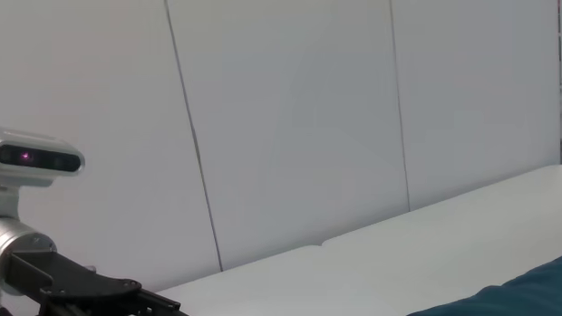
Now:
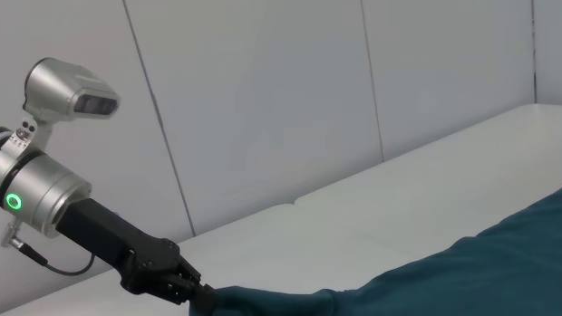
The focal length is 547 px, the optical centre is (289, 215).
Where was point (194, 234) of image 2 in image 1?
[221, 269]
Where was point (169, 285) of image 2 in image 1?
moved
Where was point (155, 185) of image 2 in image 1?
[189, 218]
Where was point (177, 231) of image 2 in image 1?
[204, 266]
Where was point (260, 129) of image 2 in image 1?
[292, 172]
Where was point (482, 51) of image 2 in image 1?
[510, 112]
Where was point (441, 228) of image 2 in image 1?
[467, 276]
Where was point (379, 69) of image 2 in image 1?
[409, 122]
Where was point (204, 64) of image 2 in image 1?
[245, 108]
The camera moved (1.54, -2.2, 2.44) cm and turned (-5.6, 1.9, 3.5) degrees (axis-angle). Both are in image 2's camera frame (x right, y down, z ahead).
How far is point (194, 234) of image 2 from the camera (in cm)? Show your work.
Match in image 1: (221, 269)
Lens distortion: small
Corrected for the turn = (221, 269) rotated by (5.6, -1.9, -3.5) degrees = (205, 220)
Disparity in y = 220 - 234 = -14 px
Pixels from centre = 220 - 215 = 5 px
Depth = (focal length × move down - pixels from centre × move ahead) / disparity = (547 × (-2.2) - 5 × 2.44) / (-14) = (-1203.4 - 12.2) / (-14) = -1215.6 / (-14) = 86.8 cm
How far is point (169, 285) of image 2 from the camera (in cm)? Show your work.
Match in image 1: it moved, so can't triangulate
Estimated depth ≈ 50.3 cm
